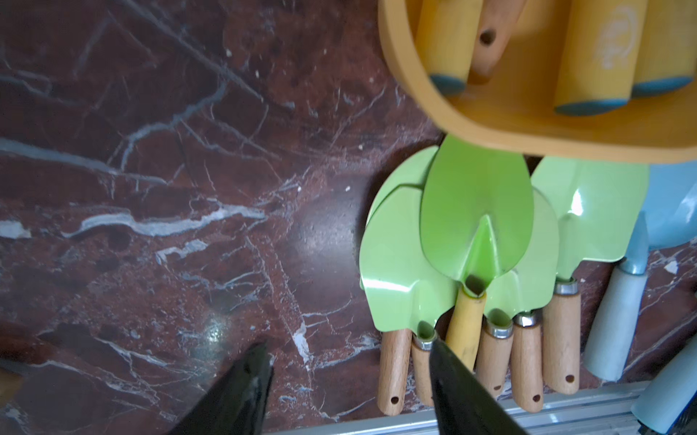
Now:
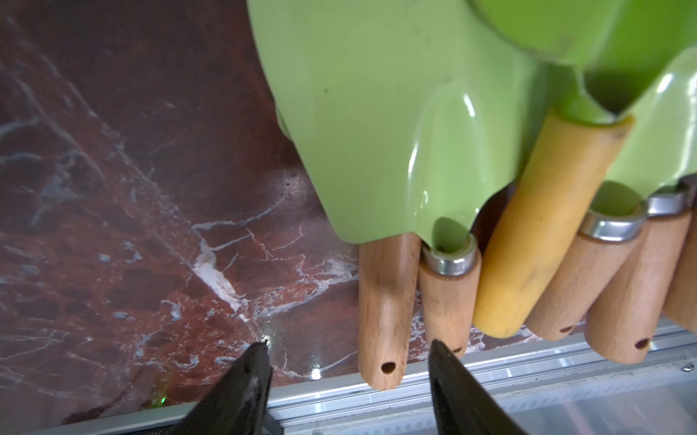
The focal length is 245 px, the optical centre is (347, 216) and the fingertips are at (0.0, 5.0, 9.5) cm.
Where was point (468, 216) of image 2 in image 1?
[433, 322]
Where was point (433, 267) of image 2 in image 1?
[418, 345]
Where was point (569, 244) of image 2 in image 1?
[478, 338]
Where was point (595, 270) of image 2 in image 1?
[498, 351]
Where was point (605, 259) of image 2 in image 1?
[500, 346]
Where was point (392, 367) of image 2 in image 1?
[397, 400]
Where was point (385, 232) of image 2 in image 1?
[395, 327]
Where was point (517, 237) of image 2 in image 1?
[455, 333]
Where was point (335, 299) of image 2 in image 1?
[363, 359]
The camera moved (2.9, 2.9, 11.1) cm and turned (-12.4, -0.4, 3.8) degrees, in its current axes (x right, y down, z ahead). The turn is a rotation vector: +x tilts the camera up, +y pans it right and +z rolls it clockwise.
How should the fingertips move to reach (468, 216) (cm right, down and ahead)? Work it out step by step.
Same point in image 1: (433, 322)
Lens distortion: small, but non-square pixels can throw off triangulation
Depth by eye ~ 7.9 cm
Right of the camera = (x - centre x) * depth / focal length = (468 - 347) * 7.9 / 245 = 3.9 cm
Down from the camera = (y - centre y) * depth / focal length = (216 - 216) * 7.9 / 245 = 0.0 cm
From the fingertips = (right, down, depth) - fingertips = (3.9, 0.0, 7.9) - (0.0, 5.0, 9.5) = (3.9, -5.0, -1.6) cm
Between the fingers? no
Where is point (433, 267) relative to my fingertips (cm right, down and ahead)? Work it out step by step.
Same point in image 1: (418, 345)
Lens distortion: small, but non-square pixels can throw off triangulation
Depth by eye ~ 8.5 cm
Right of the camera = (x - centre x) * depth / focal length = (433 - 347) * 8.5 / 245 = 3.0 cm
Down from the camera = (y - centre y) * depth / focal length = (267 - 216) * 8.5 / 245 = 1.8 cm
From the fingertips = (right, down, depth) - fingertips = (3.0, 1.8, 8.5) - (0.0, 5.0, 9.5) = (3.0, -3.2, -1.0) cm
Between the fingers? no
